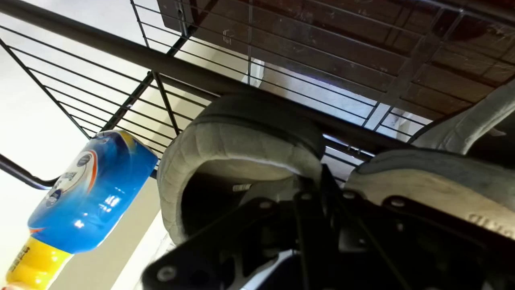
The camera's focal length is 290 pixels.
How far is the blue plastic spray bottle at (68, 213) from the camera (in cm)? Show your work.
Real size: about 8.5 cm
Edge pixels: (45, 195), (104, 240)
Apparent size = sqrt((104 - 45)^2 + (240 - 195)^2) = 74 px
Depth = focal length * real size / apparent size = 290 * 8.5 / 74 = 33.3 cm
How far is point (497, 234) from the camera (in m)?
0.101
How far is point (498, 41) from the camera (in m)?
0.418
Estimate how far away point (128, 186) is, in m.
0.356
